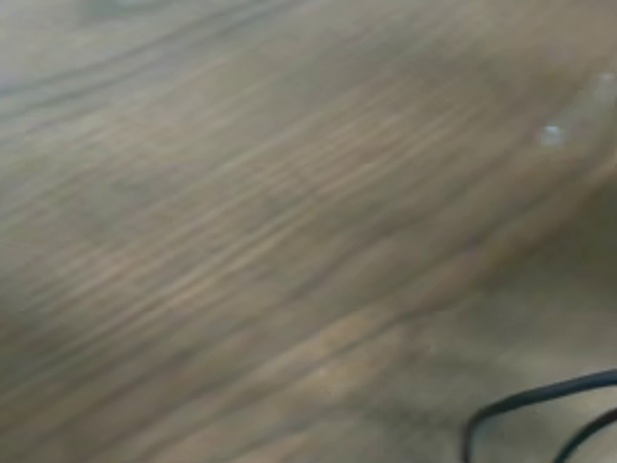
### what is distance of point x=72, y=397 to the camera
Point x=72, y=397 sits 29.7 centimeters from the camera.

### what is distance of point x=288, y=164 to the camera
Point x=288, y=164 sits 37.5 centimeters from the camera.

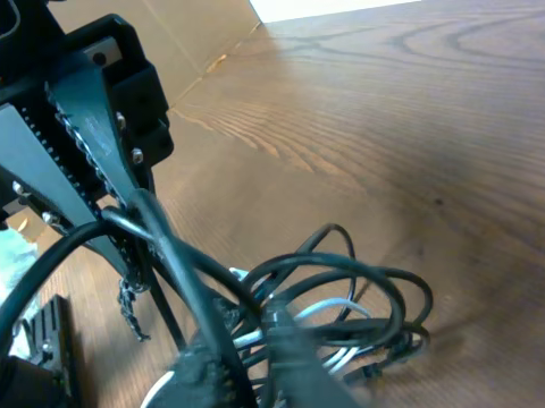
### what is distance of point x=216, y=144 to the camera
Point x=216, y=144 sits 64.9 centimeters from the camera.

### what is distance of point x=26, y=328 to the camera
Point x=26, y=328 sits 51.8 centimeters from the camera.

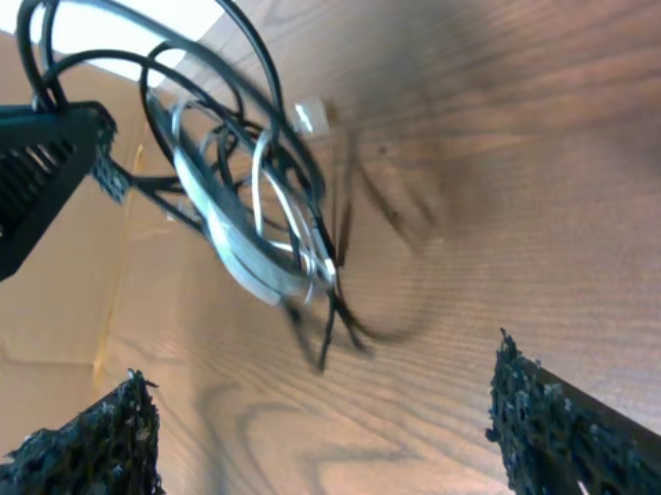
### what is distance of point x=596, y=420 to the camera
Point x=596, y=420 sits 6.8 centimeters from the camera.

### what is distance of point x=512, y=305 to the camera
Point x=512, y=305 sits 23.5 centimeters from the camera.

